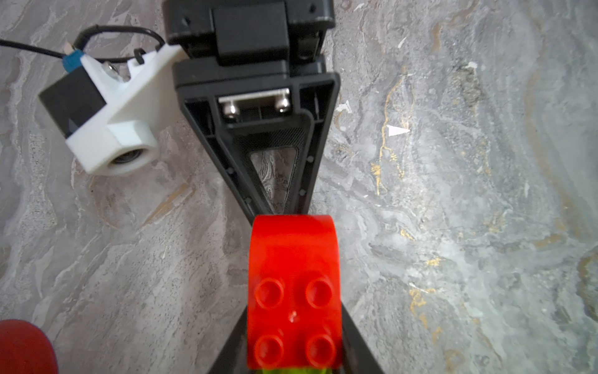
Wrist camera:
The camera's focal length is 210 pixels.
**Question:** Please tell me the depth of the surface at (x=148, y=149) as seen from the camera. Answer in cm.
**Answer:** 11.6 cm

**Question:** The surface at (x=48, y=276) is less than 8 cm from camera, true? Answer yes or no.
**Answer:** No

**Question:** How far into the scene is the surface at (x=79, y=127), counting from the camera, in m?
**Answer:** 0.103 m

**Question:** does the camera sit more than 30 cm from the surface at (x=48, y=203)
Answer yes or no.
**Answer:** No

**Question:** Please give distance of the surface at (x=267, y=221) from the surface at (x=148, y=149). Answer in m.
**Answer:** 0.083 m

